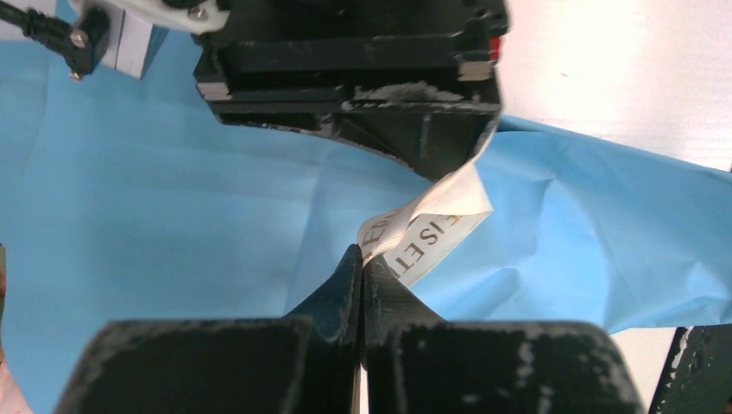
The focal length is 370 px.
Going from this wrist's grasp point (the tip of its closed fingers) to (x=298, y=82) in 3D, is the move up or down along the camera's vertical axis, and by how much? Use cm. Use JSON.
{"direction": "up", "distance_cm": 5.7}

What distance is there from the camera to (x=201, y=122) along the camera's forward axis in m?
0.206

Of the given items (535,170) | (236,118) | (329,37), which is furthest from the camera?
(535,170)

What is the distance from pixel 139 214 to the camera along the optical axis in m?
0.211

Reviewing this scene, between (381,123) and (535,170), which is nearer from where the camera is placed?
(381,123)

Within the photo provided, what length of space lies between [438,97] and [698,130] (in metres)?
0.184

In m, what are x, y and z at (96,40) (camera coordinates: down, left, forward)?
(-0.061, 0.098, 0.133)

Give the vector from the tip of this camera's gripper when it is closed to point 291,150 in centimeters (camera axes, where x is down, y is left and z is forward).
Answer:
(-5.1, 4.2, 6.3)

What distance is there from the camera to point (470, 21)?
10.5cm

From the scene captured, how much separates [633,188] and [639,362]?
0.128m

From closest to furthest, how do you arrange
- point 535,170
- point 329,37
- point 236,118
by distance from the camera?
1. point 329,37
2. point 236,118
3. point 535,170

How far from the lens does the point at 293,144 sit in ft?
0.697

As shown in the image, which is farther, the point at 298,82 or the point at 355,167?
the point at 355,167

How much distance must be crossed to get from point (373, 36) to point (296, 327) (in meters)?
0.091

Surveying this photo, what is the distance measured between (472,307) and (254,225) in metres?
0.133

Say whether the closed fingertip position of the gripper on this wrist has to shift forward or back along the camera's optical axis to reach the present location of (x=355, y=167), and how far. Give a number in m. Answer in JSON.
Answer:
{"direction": "forward", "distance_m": 0.069}

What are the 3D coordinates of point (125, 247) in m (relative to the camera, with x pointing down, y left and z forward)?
(0.022, 0.140, 0.213)

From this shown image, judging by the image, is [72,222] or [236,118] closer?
[236,118]

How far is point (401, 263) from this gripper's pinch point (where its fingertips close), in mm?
17

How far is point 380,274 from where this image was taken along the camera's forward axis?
10.8cm

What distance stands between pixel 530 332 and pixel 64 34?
0.570ft

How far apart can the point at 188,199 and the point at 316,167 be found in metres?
0.075

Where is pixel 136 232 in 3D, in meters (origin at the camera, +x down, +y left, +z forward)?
(0.014, 0.133, 0.212)

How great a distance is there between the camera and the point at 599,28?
198 mm

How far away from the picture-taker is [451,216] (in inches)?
5.94

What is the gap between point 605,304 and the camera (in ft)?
0.685

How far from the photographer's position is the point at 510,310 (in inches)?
8.18
